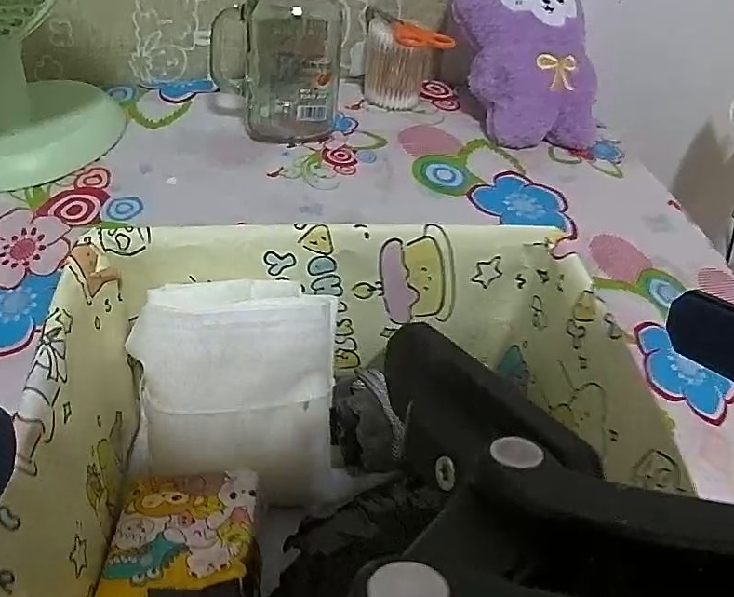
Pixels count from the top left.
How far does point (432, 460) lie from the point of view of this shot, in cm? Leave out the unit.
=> 8.3
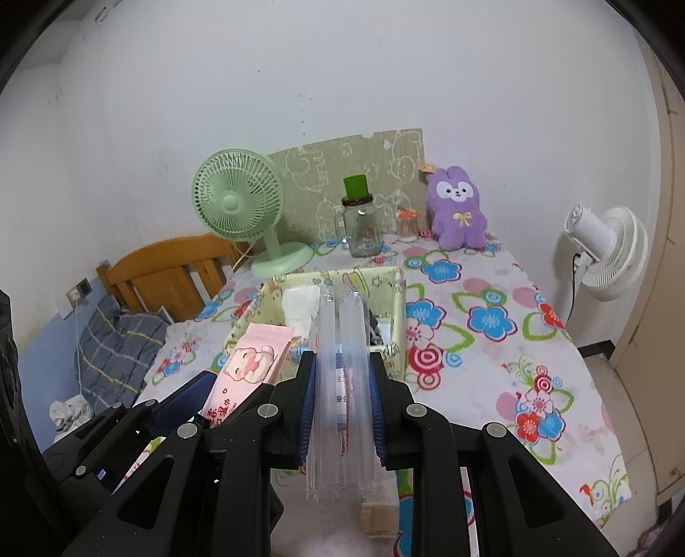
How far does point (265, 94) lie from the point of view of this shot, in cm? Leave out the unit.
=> 53.7
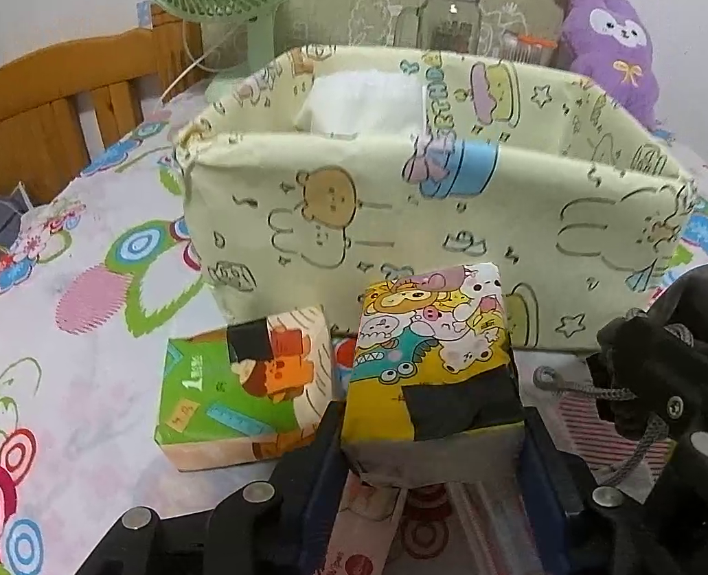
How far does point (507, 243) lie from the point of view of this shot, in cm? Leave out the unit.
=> 14.2
